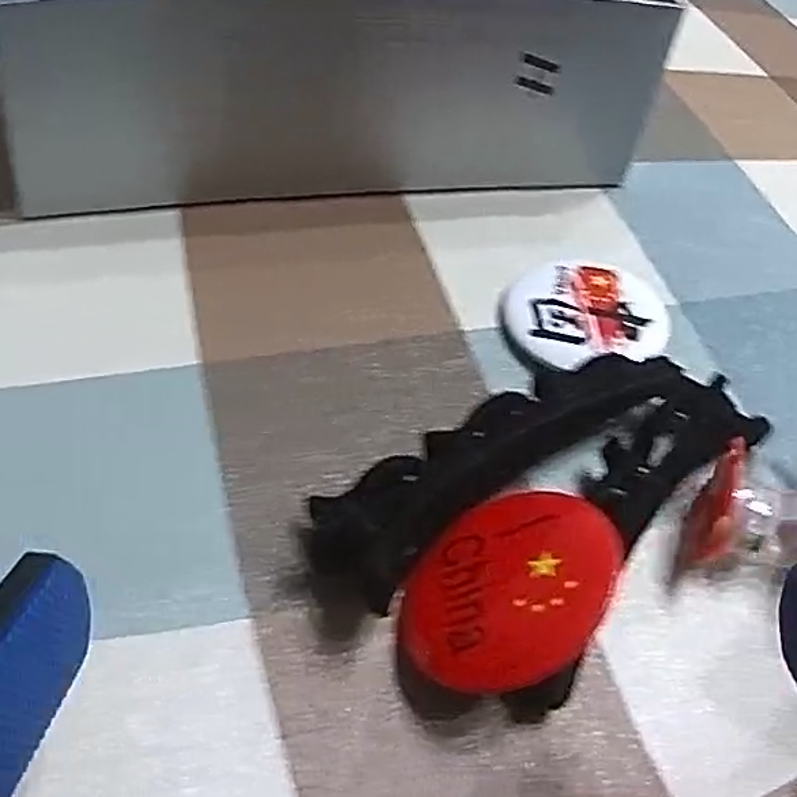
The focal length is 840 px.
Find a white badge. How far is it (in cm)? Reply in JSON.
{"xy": [583, 315], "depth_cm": 20.5}
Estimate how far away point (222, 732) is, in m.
0.130
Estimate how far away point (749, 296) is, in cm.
23.3
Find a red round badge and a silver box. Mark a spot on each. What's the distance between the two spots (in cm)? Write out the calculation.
Red round badge: at (512, 597), depth: about 13.7 cm
Silver box: at (322, 79), depth: about 20.1 cm
Offset in the image plane: about 11.5 cm
Depth offset = 20.1 - 13.7 = 6.4 cm
Total distance = sqrt(offset in the image plane^2 + depth offset^2) = sqrt(11.5^2 + 6.4^2) = 13.2 cm
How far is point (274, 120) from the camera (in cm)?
20.6
